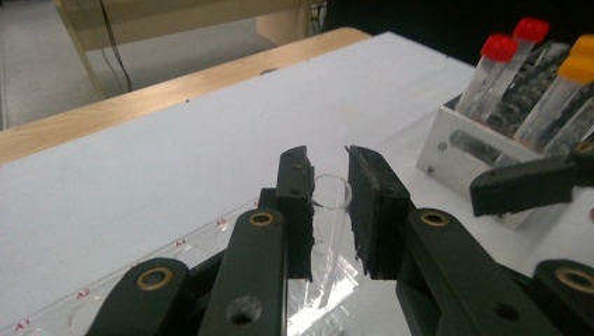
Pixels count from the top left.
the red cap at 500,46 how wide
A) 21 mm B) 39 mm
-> A
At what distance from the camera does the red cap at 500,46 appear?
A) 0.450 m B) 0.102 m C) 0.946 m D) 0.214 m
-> D
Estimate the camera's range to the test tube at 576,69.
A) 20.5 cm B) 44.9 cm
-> A
